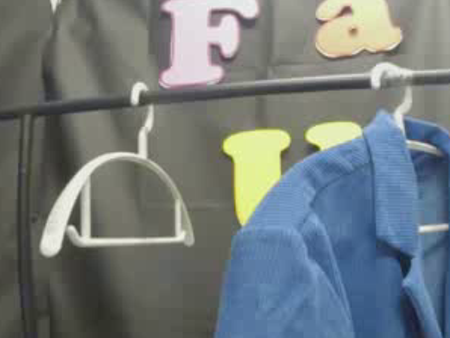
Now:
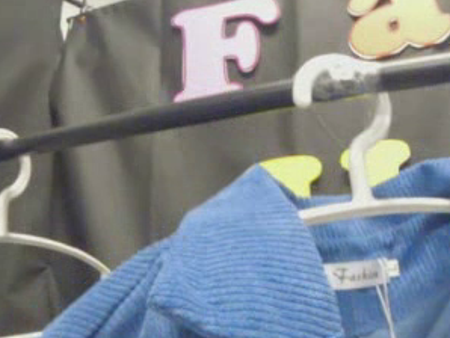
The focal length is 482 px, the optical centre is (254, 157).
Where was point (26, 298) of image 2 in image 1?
hidden
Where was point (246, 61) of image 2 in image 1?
[228, 48]
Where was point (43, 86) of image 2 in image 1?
[36, 53]
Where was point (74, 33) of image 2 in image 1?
[64, 8]
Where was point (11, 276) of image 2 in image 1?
[6, 225]
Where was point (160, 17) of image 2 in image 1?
[150, 2]
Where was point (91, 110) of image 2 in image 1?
[83, 79]
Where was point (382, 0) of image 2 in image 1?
[345, 10]
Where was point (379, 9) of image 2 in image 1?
[342, 17]
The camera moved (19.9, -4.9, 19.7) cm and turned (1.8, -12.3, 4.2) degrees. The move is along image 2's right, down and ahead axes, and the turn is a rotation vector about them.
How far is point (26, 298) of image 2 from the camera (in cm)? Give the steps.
Same point in image 1: hidden, so can't triangulate
Depth ≈ 96.9 cm
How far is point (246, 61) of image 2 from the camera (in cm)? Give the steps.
Same point in image 1: (228, 48)
Lens distortion: too large to triangulate
Depth ≈ 108.6 cm
